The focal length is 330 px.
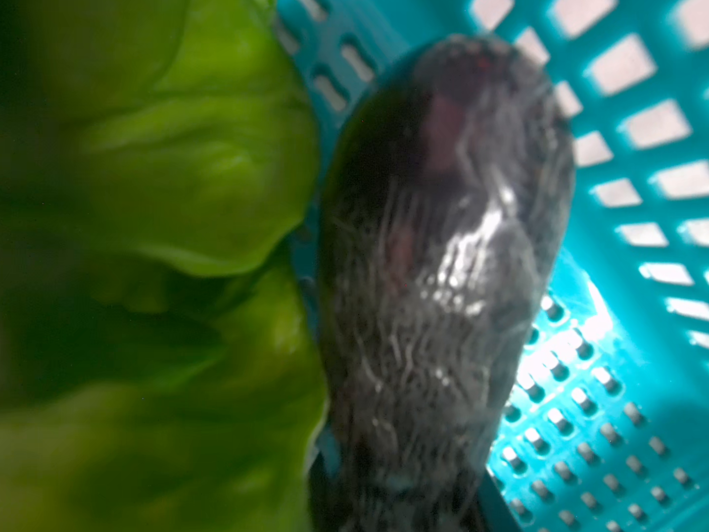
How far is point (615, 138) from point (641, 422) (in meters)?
0.087

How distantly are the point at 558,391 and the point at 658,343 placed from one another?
0.029m

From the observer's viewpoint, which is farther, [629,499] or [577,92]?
[629,499]

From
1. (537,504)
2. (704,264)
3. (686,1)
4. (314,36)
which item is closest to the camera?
(686,1)

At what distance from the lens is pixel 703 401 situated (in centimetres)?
8.3

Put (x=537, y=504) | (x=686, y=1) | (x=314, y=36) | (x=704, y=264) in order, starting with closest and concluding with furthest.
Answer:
(x=686, y=1), (x=704, y=264), (x=314, y=36), (x=537, y=504)

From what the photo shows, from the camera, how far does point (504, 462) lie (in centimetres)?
9.7

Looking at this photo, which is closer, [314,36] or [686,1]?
[686,1]

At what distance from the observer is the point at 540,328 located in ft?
0.286

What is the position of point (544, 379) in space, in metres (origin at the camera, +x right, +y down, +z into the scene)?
(0.056, 0.031, 0.090)

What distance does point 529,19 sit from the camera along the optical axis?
0.174 feet

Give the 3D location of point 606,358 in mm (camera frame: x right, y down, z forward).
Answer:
(73, 25, 88)

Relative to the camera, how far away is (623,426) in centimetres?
9.2

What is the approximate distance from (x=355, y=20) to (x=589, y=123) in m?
0.054

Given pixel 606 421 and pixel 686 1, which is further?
pixel 606 421

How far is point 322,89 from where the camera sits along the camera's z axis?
8.0cm

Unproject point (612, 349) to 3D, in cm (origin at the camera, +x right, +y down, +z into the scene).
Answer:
(7.4, 2.2, 8.7)

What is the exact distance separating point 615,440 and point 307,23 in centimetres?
13.7

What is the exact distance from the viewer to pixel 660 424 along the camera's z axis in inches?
3.58

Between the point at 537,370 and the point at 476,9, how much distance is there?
8.5 cm

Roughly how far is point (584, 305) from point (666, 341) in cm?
2.3

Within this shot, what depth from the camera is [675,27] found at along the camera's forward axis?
0.124 feet

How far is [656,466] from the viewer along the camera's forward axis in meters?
0.094
